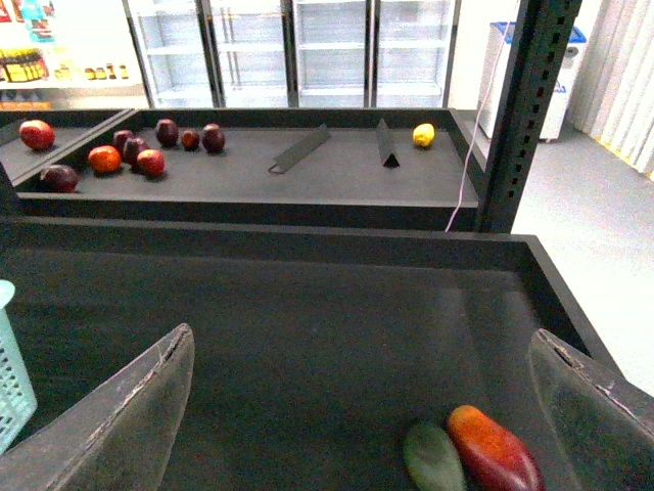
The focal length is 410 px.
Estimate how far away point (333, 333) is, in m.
0.665
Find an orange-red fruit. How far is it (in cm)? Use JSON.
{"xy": [493, 449], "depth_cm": 45.1}
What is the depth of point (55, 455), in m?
0.060
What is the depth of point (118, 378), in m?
0.075
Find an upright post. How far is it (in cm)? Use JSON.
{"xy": [522, 113], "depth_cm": 65.5}
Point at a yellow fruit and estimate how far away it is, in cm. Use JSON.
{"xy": [423, 133], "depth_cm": 130.7}
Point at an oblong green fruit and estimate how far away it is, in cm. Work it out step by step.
Pixel: (433, 458)
Endpoints: (407, 467), (456, 450)
Apparent size = √((456 − 407)² + (467 − 450)²) = 52 px
True size ≈ 5.9 cm
Depth = focal length × true size ÷ apparent size = 410 × 5.9 ÷ 52 = 46.5 cm
